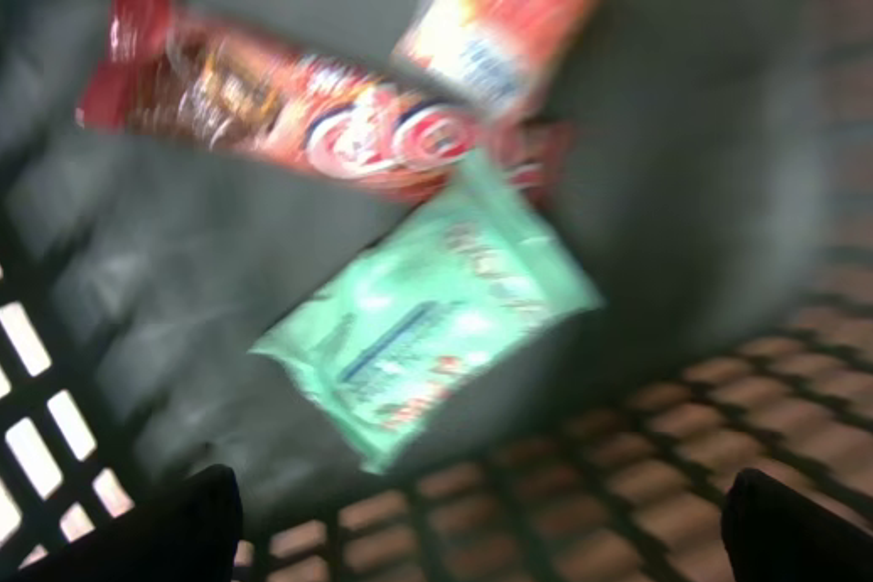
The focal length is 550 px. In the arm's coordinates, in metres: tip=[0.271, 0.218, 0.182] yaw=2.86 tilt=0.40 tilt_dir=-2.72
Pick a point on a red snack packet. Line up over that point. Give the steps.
Red snack packet: pixel (273, 102)
Going straight down, the gripper lands at: (373, 322)
Offset right in the image ≈ -0.034 m
Offset up in the image ≈ 0.085 m
Image right, in the arm's axes = (cos(yaw), sin(yaw)) = (cos(2.86), sin(2.86)) = (-0.961, 0.278)
Image up, in the arm's axes = (-sin(yaw), cos(yaw)) = (-0.278, -0.961)
Move = offset right × image right + offset up × image up = -0.034 × (-0.961, 0.278) + 0.085 × (-0.278, -0.961) = (0.009, -0.091) m
Goal = tip + move = (0.271, 0.218) + (0.009, -0.091) = (0.280, 0.127) m
Distance to move = √(0.009² + (-0.091)²) = 0.091 m
Lined up before the move (within 0.02 m)? 0.091 ≥ 0.02, so no
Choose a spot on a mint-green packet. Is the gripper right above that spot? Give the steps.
Mint-green packet: pixel (425, 312)
Going straight down, the gripper lands at: (373, 322)
Offset right in the image ≈ 0.020 m
Offset up in the image ≈ 0.003 m
Image right, in the arm's axes = (cos(yaw), sin(yaw)) = (cos(2.86), sin(2.86)) = (-0.961, 0.278)
Image up, in the arm's axes = (-sin(yaw), cos(yaw)) = (-0.278, -0.961)
Move = offset right × image right + offset up × image up = 0.020 × (-0.961, 0.278) + 0.003 × (-0.278, -0.961) = (-0.020, 0.003) m
Goal = tip + move = (0.271, 0.218) + (-0.020, 0.003) = (0.251, 0.221) m
Distance to move = √((-0.020)² + 0.003²) = 0.02022 m
Lined up (within 0.02 m)? 0.02022 ≥ 0.02, so no
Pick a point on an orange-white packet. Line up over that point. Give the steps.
Orange-white packet: pixel (492, 43)
Going straight down, the gripper lands at: (373, 322)
Offset right in the image ≈ 0.051 m
Offset up in the image ≈ 0.111 m
Image right, in the arm's axes = (cos(yaw), sin(yaw)) = (cos(2.86), sin(2.86)) = (-0.961, 0.278)
Image up, in the arm's axes = (-sin(yaw), cos(yaw)) = (-0.278, -0.961)
Move = offset right × image right + offset up × image up = 0.051 × (-0.961, 0.278) + 0.111 × (-0.278, -0.961) = (-0.080, -0.092) m
Goal = tip + move = (0.271, 0.218) + (-0.080, -0.092) = (0.191, 0.126) m
Distance to move = √((-0.080)² + (-0.092)²) = 0.122 m
Lined up before the move (within 0.02 m)? 0.122 ≥ 0.02, so no
